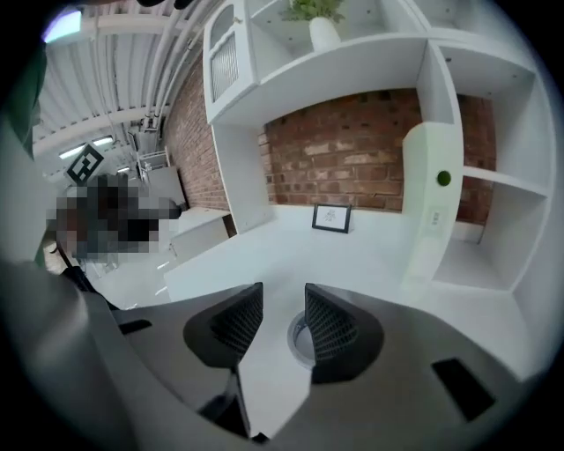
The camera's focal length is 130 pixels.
<question>Is the surface at [284, 208] set back farther from the camera than the surface at [299, 268]? Return a boolean.</question>
<answer>True</answer>
<question>Is the surface at [288, 106] set back farther from the camera than the tape at [300, 339]? Return a boolean.</question>
<answer>True</answer>
<question>Is the surface at [357, 124] set back farther from the camera than the surface at [400, 273]? Return a boolean.</question>
<answer>True</answer>
<question>Is the surface at [256, 259] set back farther from the camera than the surface at [310, 224]? Return a boolean.</question>
<answer>False</answer>
<question>What is the distance between the surface at [256, 259] and the surface at [400, 273], measured point to point?</question>
<answer>425 mm.</answer>
<question>I'm wondering how far the surface at [310, 224] is from the tape at [300, 339].</question>
<answer>466 mm.</answer>
